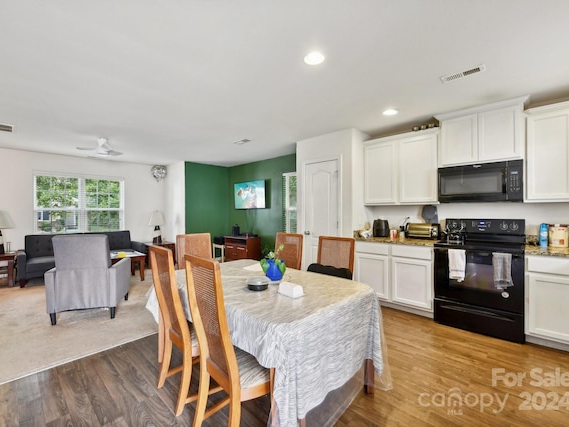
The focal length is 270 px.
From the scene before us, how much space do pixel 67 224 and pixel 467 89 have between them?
6.94 m

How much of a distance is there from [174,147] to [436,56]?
412cm

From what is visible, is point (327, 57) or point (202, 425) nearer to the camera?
point (202, 425)

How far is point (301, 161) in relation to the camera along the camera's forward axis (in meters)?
4.40

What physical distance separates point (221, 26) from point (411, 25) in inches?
46.6

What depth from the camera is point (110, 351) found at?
2.44 meters

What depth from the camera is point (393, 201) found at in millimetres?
3744

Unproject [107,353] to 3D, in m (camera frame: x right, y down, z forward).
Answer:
(-1.60, 1.27, 2.41)

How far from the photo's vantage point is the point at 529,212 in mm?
3099

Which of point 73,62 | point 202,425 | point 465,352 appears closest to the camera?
point 202,425

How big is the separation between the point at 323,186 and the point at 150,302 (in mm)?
2804

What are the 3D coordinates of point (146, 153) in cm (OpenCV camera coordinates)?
(-270, -117, 522)

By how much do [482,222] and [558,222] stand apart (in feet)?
2.08

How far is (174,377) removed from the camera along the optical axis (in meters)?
2.08

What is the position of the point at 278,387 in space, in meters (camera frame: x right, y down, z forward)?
(-0.03, 0.78, 1.23)

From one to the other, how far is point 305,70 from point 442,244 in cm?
237

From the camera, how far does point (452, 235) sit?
3330mm

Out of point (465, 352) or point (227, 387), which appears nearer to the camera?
point (227, 387)

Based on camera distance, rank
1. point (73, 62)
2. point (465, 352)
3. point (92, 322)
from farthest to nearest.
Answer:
point (92, 322) → point (465, 352) → point (73, 62)

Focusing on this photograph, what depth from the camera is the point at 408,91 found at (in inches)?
106

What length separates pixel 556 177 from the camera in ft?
8.98

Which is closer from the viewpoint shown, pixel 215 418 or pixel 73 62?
pixel 215 418

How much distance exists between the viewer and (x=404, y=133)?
366 cm
